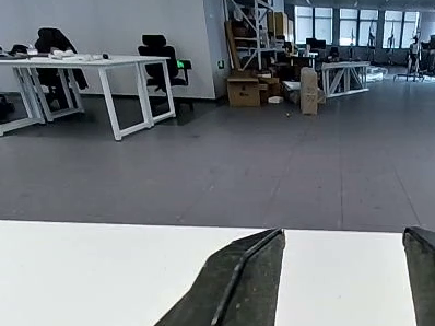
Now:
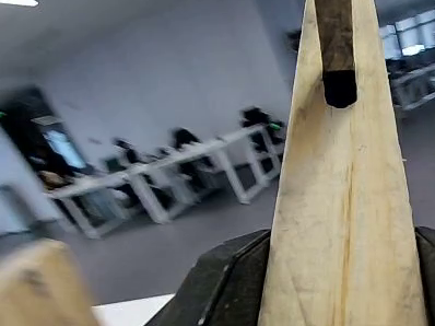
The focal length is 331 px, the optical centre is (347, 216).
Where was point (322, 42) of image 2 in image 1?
moved
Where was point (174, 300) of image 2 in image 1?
on the gripper
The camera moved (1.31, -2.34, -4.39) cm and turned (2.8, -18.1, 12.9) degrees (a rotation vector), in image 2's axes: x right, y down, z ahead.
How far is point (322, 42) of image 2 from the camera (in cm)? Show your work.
In image 1: it moved, so can't triangulate
Depth ~ 10.3 cm
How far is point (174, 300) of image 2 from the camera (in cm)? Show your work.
In image 1: it moves with the camera, so can't triangulate
Depth ~ 6.3 cm
